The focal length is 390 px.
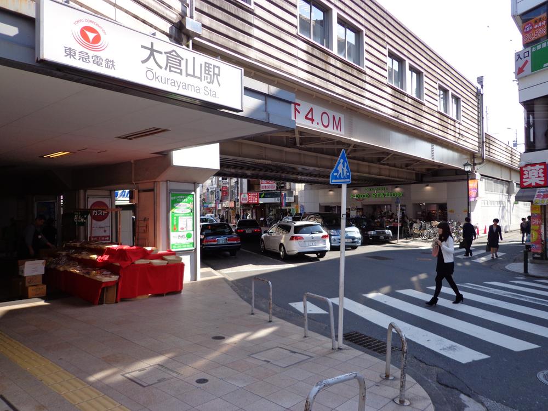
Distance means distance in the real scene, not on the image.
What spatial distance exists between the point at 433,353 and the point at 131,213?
1325 cm

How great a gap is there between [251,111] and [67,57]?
3.06 meters

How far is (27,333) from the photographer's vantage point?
6.53 meters

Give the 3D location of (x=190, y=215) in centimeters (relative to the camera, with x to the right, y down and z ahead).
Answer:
(-240, 28, 1130)

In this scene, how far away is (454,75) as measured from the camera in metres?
24.7

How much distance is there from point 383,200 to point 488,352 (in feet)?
99.0

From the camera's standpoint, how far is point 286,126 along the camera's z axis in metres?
7.43

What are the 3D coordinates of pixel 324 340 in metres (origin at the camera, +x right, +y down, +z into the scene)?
(0.82, 2.18, 6.36)

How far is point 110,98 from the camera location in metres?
5.35

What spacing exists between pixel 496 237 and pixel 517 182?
2803 cm

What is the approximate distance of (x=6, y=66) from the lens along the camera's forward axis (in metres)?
4.08

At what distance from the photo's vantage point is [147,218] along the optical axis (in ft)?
36.2

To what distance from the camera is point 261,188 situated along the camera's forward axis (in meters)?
51.7

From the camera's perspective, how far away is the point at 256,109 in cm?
683

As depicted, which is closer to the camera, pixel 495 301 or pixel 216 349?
pixel 216 349

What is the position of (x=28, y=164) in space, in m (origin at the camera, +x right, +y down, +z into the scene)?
(-7.60, -1.26, 12.16)

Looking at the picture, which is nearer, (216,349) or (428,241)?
(216,349)

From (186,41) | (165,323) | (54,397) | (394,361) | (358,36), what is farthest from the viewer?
(358,36)

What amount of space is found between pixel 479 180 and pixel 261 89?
2581cm

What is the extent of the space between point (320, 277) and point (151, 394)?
842 centimetres

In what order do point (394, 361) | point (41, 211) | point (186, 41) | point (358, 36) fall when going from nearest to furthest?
point (394, 361) < point (186, 41) < point (358, 36) < point (41, 211)

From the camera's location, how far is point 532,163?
1716 centimetres

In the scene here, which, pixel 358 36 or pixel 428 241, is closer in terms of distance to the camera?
pixel 358 36
